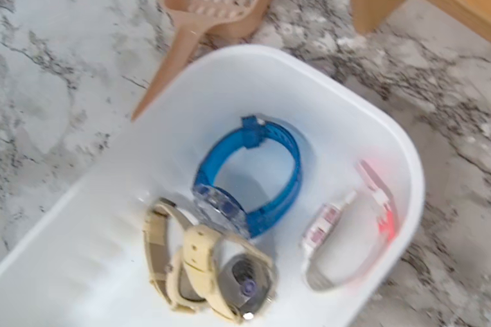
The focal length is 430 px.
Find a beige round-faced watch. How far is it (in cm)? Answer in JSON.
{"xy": [238, 288], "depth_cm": 24.8}
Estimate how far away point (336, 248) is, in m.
0.258
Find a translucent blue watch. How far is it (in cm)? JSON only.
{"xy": [221, 211], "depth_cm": 25.1}
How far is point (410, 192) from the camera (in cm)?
20.1
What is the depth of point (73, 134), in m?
0.348
